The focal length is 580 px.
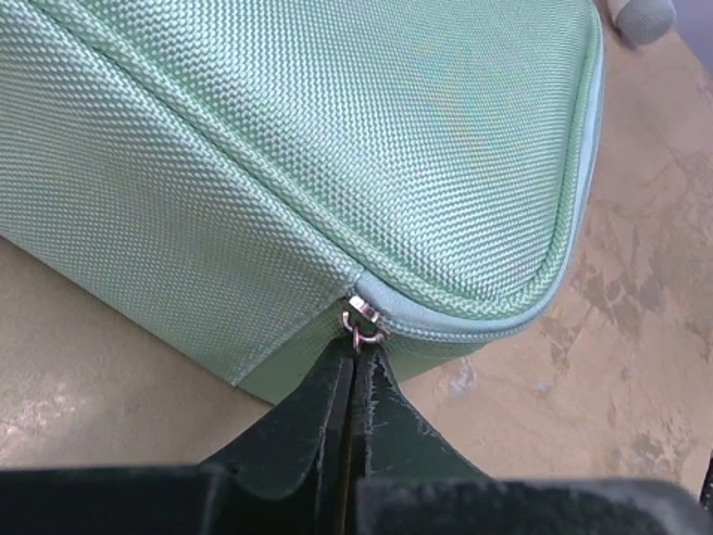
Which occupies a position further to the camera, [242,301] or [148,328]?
[148,328]

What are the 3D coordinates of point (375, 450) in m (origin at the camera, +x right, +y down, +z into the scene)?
(0.003, 0.026, 0.082)

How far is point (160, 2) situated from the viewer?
0.122m

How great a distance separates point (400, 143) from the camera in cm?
14.3

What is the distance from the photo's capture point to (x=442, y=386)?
23.7cm

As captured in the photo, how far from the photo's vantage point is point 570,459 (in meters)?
0.256

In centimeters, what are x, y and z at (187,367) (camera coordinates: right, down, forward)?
(-5.4, 3.2, 18.8)

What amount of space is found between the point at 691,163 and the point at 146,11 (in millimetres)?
483

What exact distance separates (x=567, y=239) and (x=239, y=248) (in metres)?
0.090

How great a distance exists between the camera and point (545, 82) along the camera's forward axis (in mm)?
194

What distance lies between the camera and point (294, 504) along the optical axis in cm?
5.3

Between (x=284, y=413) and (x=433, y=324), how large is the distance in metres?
0.045

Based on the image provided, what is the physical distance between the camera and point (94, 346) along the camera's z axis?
17.7 centimetres

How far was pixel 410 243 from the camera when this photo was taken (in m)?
0.131

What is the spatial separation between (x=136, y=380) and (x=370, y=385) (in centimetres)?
9.6

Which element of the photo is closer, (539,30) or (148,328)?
(148,328)

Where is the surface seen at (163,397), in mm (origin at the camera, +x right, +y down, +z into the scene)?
(-59, 40, 181)

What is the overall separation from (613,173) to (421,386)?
0.814ft

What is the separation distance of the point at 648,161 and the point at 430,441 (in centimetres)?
41.8

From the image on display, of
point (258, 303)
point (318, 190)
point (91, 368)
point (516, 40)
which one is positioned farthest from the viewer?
point (516, 40)

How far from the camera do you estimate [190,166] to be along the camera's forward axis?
0.124m

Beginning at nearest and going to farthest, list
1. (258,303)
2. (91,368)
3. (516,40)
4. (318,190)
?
(318,190)
(258,303)
(91,368)
(516,40)
